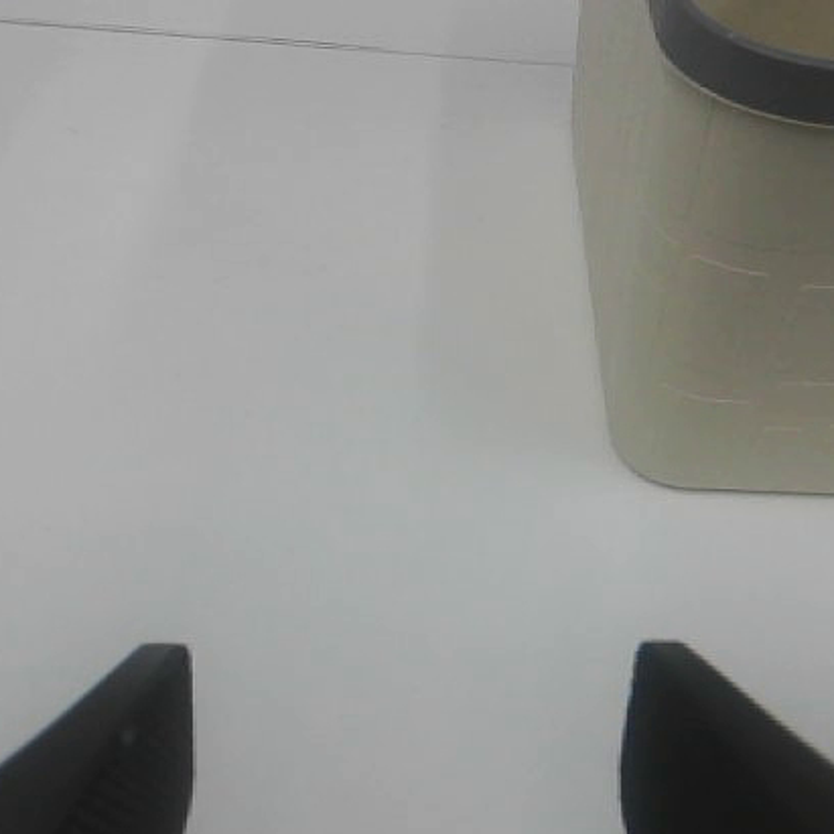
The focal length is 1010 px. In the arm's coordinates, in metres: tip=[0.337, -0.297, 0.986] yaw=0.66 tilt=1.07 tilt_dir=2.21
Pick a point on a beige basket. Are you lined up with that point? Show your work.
Beige basket: at (820, 177)
Where the gripper would land if lowered vertically: below the picture
Gap right in the picture ~ 0.137 m
Gap up in the picture ~ 0.217 m
Picture right, in the arm's axes = (cos(yaw), sin(yaw)) = (cos(0.66), sin(0.66)) = (0.790, 0.613)
Picture up, in the arm's axes = (-sin(yaw), cos(yaw)) = (-0.613, 0.790)
Move = gap right * picture right + gap up * picture up = 0.137 * (0.790, 0.613) + 0.217 * (-0.613, 0.790) = (-0.025, 0.255) m
Goal = tip + move = (0.337, -0.297) + (-0.025, 0.255) = (0.312, -0.042) m
Distance to move = sqrt((-0.025)**2 + 0.255**2) = 0.256 m
Lined up (within 0.02 m)? 0.256 >= 0.02, so no
